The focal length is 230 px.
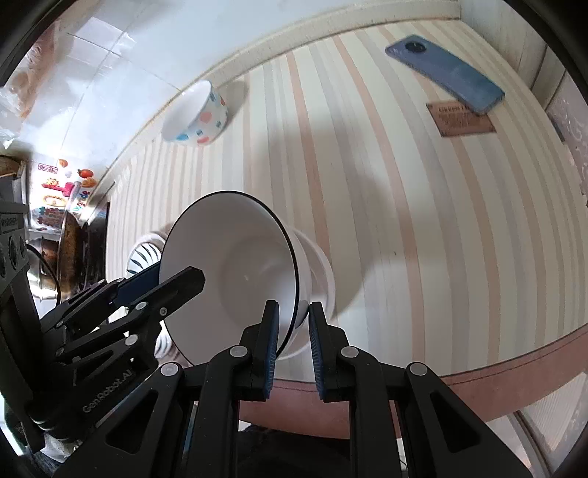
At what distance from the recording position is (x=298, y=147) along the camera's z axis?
0.23m

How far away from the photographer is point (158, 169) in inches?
14.88

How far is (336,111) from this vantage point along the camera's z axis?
21.8 centimetres

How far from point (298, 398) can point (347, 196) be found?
8.24 inches

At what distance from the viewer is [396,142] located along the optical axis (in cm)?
18.6

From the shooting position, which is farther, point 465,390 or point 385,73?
point 385,73

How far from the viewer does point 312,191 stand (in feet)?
0.72

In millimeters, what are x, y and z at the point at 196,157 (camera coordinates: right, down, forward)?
(-155, -148, 319)

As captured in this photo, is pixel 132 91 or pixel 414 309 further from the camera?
pixel 132 91

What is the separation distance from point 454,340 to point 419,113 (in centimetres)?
21.9

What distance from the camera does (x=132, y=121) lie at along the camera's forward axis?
351mm

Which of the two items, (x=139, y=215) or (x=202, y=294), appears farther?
(x=139, y=215)

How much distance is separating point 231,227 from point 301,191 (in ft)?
0.32

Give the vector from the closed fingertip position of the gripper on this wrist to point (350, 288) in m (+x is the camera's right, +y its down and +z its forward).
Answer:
(0.049, -0.003, 0.065)

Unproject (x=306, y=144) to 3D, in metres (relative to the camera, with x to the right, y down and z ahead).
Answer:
(0.013, -0.116, 0.231)

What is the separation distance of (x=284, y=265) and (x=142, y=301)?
0.10m

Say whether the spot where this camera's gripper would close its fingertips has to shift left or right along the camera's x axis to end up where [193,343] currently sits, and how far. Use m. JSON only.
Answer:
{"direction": "left", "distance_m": 0.072}

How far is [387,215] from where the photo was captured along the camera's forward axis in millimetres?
186

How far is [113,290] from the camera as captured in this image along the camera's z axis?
0.391 ft

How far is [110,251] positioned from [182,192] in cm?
36.5

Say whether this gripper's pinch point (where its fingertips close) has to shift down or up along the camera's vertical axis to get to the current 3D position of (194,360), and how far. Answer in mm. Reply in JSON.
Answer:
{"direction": "down", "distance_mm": 38}

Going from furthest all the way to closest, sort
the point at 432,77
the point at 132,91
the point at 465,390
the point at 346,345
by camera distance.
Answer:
the point at 132,91 > the point at 432,77 > the point at 465,390 > the point at 346,345

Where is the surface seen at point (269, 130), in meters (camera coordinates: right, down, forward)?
(-0.030, -0.150, 0.256)

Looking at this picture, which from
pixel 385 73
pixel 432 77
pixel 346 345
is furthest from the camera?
pixel 385 73

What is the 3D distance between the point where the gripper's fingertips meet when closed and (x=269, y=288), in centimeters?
3.8

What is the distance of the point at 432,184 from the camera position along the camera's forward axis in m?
0.17

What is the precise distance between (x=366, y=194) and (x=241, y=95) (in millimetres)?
266
